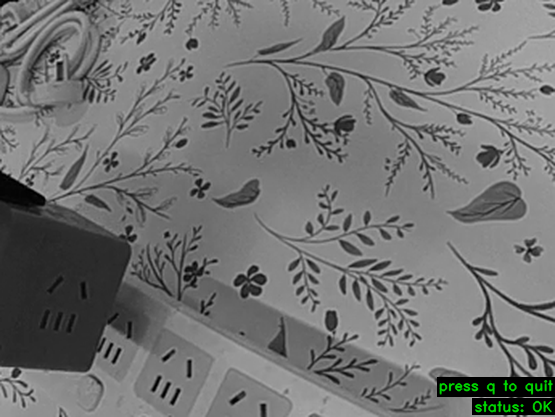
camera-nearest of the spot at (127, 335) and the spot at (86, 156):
the spot at (127, 335)
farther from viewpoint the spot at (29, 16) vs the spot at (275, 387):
the spot at (29, 16)
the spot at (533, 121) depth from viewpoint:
23.7 centimetres
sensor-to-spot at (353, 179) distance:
26.6 centimetres
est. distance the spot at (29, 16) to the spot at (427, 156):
42.2 centimetres
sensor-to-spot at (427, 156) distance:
25.4 centimetres
